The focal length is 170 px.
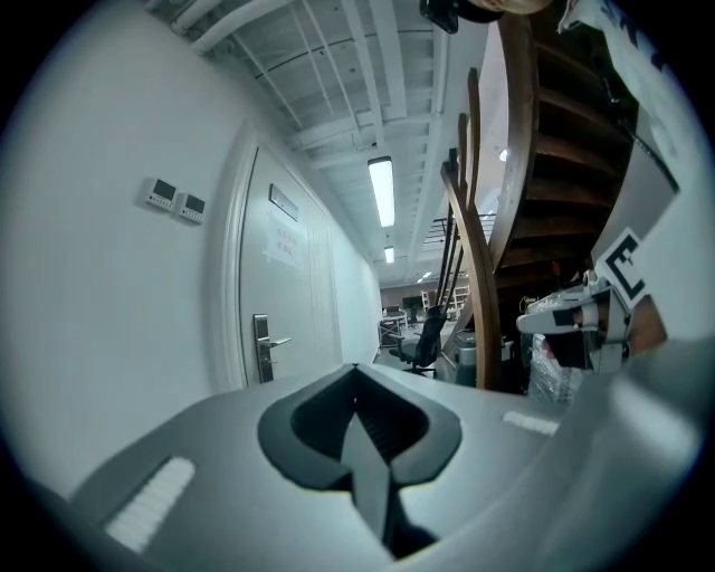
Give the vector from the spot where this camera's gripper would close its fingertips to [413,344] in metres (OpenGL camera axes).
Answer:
(0.781, -0.740, -2.026)

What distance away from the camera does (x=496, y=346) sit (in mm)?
1033

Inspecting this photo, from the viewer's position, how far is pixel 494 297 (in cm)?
106.0

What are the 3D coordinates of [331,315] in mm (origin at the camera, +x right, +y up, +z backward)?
(-199, -247, -1372)

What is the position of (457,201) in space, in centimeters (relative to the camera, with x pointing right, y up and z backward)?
(82.2, 67.9, -115.4)

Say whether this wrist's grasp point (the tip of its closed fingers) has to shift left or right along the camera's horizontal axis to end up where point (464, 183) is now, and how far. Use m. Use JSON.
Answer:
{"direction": "right", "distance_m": 0.894}

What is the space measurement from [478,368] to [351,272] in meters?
1.745

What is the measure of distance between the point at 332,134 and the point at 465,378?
233.1cm

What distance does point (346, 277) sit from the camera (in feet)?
6.502

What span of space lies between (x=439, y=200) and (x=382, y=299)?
2.850m

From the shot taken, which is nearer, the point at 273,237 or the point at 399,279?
the point at 273,237

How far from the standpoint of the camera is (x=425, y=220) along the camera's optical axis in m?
2.360

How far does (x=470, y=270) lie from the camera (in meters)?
1.160

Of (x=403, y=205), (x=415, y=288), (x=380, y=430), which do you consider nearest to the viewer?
(x=380, y=430)

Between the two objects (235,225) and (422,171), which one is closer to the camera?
(235,225)

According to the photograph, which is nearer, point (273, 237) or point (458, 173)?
point (273, 237)

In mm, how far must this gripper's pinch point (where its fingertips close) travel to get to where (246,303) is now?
631

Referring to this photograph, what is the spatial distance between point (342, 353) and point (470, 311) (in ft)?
4.465

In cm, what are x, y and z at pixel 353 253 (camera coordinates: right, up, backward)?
(-2.5, 49.1, -248.5)

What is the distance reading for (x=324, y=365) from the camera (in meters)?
1.114

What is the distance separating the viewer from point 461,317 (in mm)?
1785

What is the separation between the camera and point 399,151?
134.4 centimetres

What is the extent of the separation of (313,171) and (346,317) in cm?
149.2

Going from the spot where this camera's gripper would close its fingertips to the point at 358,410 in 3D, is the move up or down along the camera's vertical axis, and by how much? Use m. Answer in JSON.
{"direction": "down", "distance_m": 0.030}

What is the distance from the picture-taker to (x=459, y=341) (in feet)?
4.894

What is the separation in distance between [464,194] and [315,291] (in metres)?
1.413

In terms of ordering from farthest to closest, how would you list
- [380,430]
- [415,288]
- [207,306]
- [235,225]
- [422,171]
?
1. [415,288]
2. [422,171]
3. [235,225]
4. [207,306]
5. [380,430]
